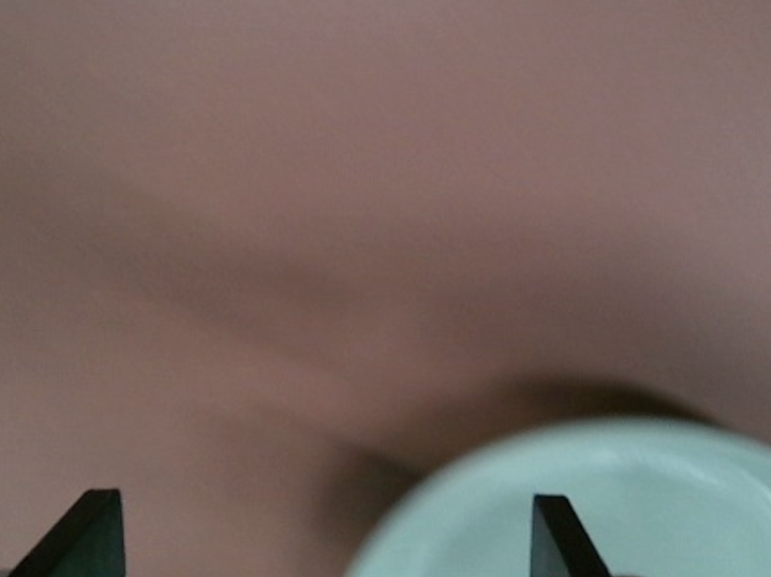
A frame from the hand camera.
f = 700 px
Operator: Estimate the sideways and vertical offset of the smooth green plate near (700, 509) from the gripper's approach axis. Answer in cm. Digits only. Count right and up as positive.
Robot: [+12.2, -3.6]
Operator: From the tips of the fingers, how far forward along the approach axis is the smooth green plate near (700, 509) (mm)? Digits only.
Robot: 68
